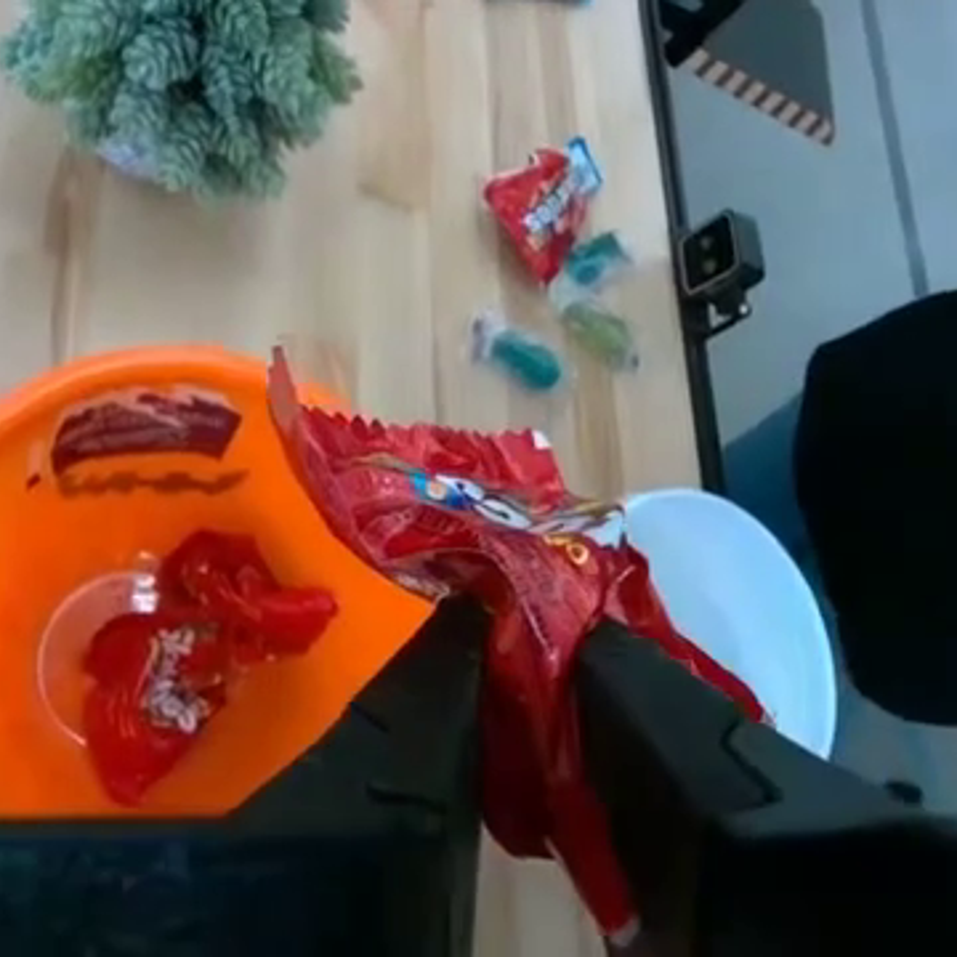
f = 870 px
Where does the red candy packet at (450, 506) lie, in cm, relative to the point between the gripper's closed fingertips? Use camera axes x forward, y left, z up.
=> (0.7, 0.9, 1.6)
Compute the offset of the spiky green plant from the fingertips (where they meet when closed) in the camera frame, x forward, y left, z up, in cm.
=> (22.1, 10.5, 17.5)
